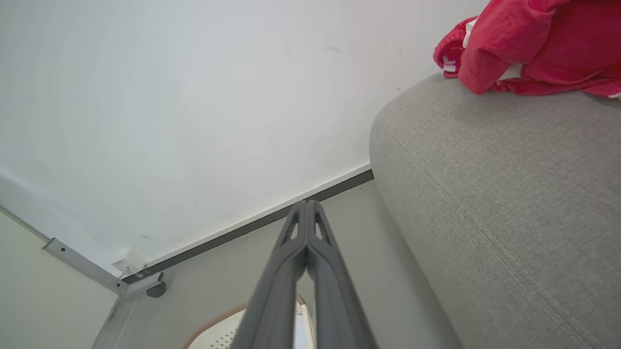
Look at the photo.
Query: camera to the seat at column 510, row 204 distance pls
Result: Approx. 193 millimeters.
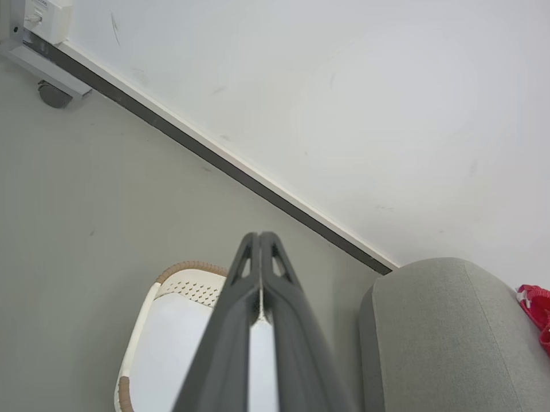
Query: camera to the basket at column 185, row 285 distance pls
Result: Approx. 441 millimeters.
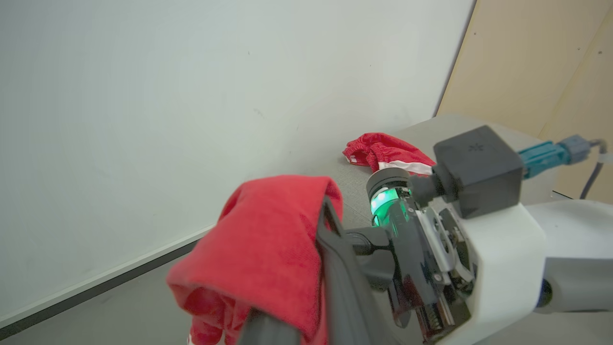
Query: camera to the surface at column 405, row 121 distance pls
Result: Approx. 1413 millimeters.
